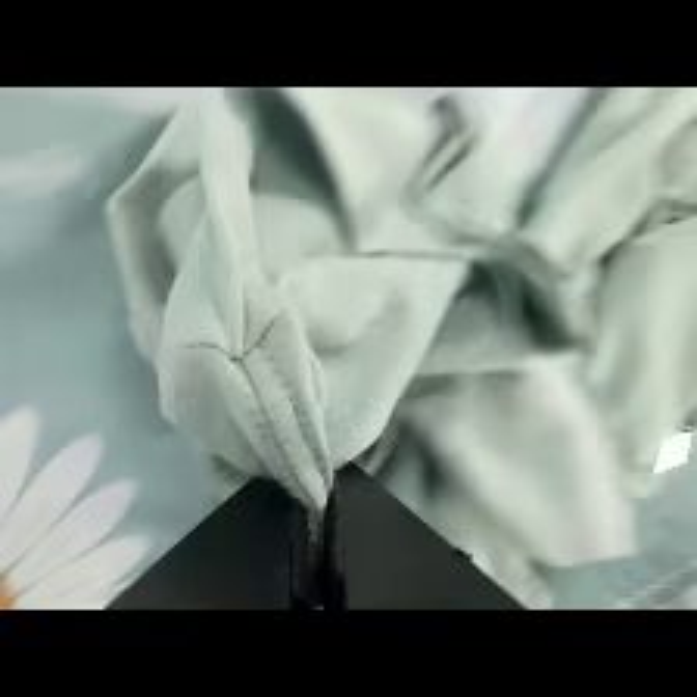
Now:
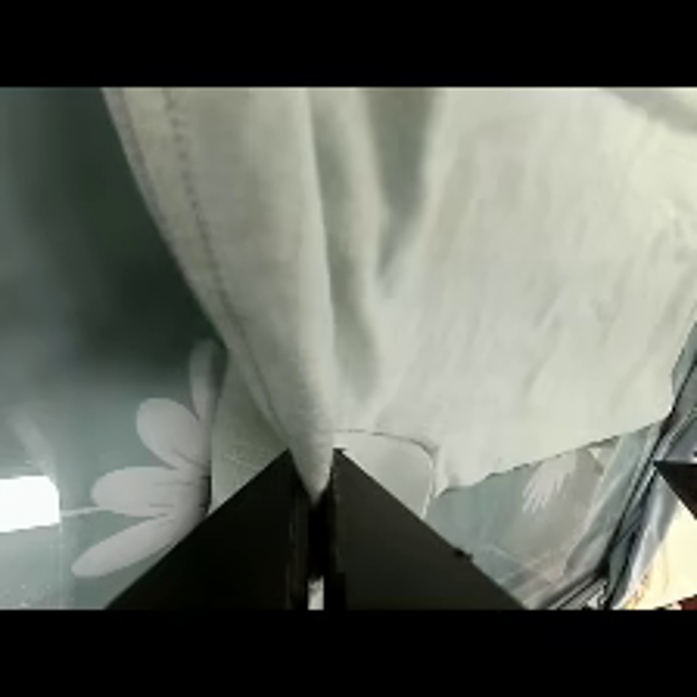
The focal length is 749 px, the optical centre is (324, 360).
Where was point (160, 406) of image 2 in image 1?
out of view
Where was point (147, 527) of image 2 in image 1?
out of view
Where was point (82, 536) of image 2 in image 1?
out of view
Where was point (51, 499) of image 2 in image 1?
out of view
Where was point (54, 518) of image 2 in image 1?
out of view
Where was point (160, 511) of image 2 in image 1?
out of view
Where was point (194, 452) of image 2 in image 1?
out of view
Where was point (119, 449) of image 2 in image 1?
out of view
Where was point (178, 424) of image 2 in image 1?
out of view
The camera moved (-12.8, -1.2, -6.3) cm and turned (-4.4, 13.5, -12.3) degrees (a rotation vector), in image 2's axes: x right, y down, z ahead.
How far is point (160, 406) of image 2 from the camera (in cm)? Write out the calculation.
In image 1: out of view, so can't triangulate
Depth ≈ 19.0 cm
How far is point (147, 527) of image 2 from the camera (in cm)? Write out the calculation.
In image 1: out of view, so can't triangulate
Depth ≈ 20.4 cm
